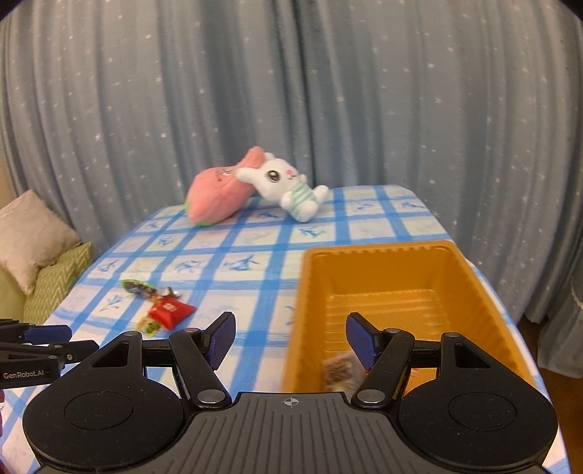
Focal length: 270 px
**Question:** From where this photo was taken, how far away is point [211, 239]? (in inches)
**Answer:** Roughly 23.0 inches.

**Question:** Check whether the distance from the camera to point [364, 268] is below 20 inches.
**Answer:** Yes.

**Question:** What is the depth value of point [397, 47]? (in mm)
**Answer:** Roughly 573 millimeters.

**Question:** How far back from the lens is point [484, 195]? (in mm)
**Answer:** Roughly 806 millimeters.

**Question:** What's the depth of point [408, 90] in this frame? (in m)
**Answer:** Roughly 0.637 meters.

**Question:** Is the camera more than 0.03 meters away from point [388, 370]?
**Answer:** Yes.

